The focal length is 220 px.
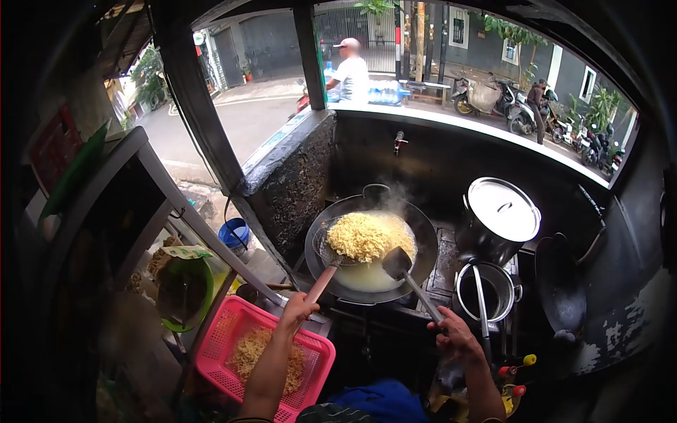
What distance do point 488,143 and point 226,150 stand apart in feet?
3.680

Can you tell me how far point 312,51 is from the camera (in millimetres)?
654

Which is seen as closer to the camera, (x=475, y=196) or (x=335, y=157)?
(x=475, y=196)

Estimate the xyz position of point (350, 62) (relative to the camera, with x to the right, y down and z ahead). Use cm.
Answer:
(4.2, -160.3, 179.4)

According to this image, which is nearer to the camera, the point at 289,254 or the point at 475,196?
the point at 475,196

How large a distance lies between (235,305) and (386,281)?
504 millimetres

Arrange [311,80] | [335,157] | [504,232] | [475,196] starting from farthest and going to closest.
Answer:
[335,157] > [311,80] > [475,196] > [504,232]

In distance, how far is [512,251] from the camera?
0.669m

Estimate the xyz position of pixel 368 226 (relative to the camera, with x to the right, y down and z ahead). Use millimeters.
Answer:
(79, 26, 793)

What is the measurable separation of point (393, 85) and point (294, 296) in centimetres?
215.7

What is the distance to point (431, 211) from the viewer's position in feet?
2.918

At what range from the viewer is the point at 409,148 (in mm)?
874

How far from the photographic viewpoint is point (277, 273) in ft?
5.420

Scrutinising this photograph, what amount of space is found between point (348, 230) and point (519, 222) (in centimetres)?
65.8

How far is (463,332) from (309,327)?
1.635 feet

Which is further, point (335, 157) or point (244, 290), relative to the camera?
point (335, 157)

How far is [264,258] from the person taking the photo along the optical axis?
5.867 ft

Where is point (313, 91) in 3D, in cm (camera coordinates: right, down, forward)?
(-13.9, -54.4, 80.2)

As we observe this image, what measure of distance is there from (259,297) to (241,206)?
1.061 ft

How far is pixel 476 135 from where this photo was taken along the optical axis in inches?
34.26

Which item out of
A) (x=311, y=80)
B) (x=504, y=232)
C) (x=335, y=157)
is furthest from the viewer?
(x=335, y=157)

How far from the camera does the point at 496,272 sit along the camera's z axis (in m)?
0.594

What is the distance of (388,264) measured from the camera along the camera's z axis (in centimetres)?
71.0
